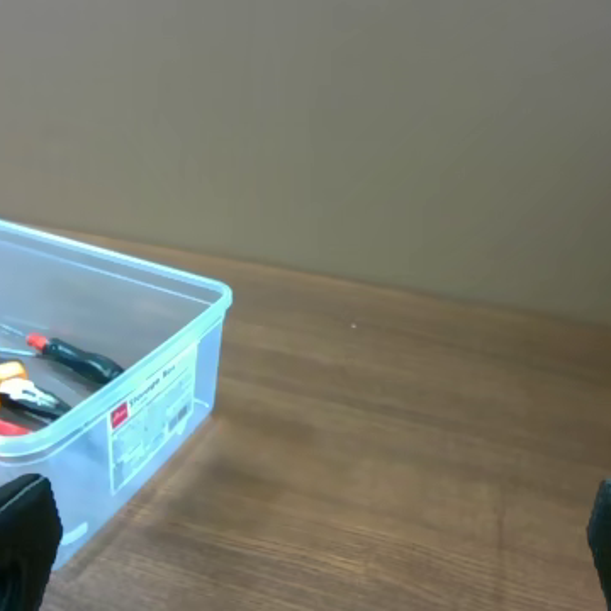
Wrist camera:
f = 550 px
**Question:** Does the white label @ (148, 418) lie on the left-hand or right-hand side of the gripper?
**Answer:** left

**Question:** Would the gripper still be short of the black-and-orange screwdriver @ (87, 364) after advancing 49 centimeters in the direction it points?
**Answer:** no

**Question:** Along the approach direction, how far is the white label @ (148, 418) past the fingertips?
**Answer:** 7.2 inches

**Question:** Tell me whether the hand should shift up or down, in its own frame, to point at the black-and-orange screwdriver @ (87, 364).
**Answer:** down

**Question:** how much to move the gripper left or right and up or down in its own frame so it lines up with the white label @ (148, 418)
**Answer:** 4.0 inches left; 4.6 inches down

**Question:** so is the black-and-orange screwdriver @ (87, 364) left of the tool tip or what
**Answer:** yes

